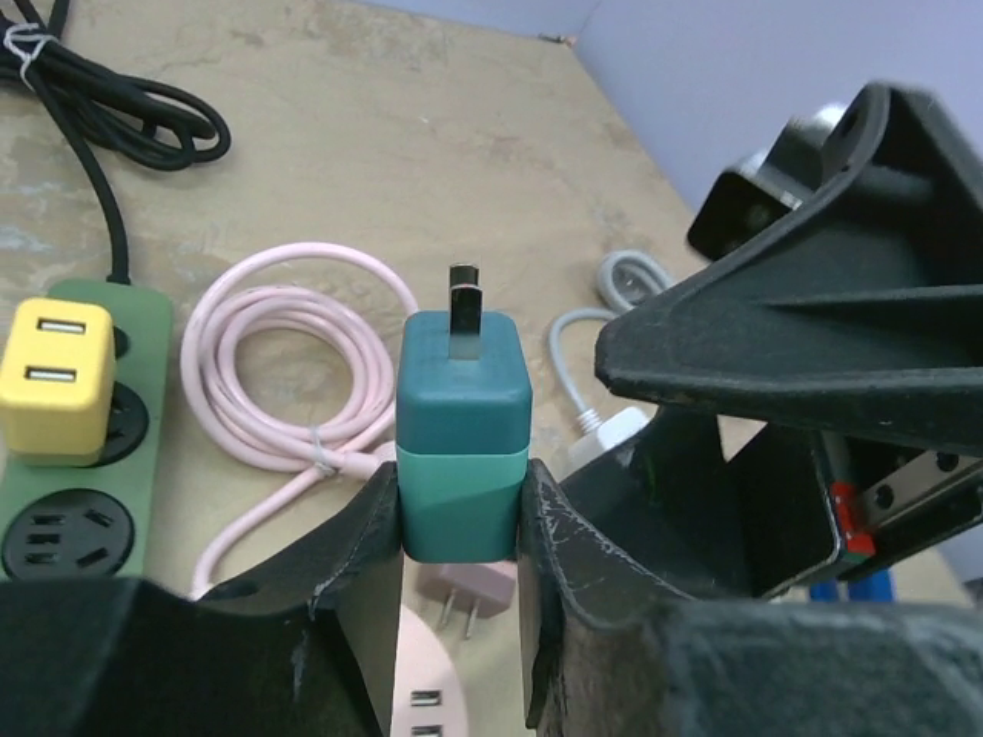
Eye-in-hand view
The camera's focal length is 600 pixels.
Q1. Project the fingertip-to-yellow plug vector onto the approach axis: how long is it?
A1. 4.6 cm

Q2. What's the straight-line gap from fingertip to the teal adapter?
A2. 4.4 cm

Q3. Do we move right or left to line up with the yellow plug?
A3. left

